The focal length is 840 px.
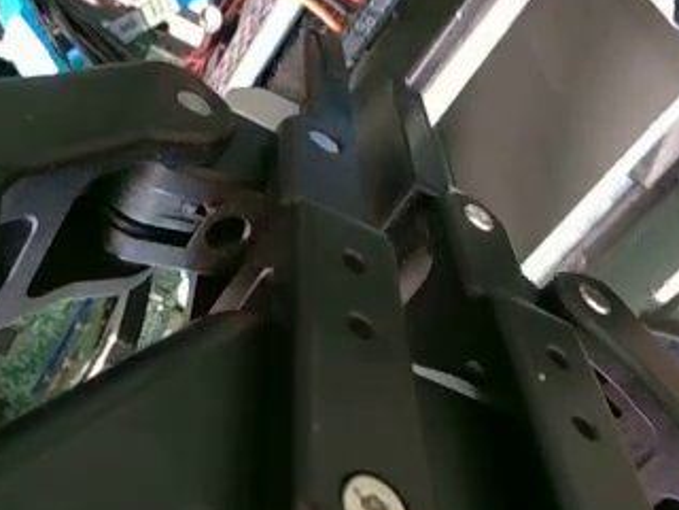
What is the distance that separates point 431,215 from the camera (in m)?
0.123

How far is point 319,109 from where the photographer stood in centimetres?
12.7

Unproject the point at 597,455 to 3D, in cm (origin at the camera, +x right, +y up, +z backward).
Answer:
(2.5, -1.9, -8.5)

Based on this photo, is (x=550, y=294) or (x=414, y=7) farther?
(x=414, y=7)

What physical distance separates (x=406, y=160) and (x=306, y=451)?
72 mm

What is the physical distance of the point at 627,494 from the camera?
0.083 meters

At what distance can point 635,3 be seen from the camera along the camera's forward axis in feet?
0.770

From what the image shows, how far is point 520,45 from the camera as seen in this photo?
302mm

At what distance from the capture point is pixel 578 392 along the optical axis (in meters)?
0.093

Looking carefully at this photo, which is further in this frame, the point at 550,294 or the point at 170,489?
the point at 550,294

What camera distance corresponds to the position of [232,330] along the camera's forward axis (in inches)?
3.40

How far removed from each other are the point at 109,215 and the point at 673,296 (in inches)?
15.01

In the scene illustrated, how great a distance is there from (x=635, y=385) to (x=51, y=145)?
0.077 meters

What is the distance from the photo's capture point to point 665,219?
0.182 metres

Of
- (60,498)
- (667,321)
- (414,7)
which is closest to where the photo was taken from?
(60,498)

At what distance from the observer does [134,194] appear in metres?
0.104

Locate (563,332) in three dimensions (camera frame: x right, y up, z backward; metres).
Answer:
(0.026, -0.009, -0.102)

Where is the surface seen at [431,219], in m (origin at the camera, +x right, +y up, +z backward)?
(0.013, 0.005, -0.123)

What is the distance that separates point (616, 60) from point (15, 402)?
1.168 feet

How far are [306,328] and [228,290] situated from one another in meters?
0.030

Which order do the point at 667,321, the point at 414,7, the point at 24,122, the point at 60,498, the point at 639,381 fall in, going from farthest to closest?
the point at 667,321 > the point at 414,7 > the point at 639,381 > the point at 24,122 > the point at 60,498
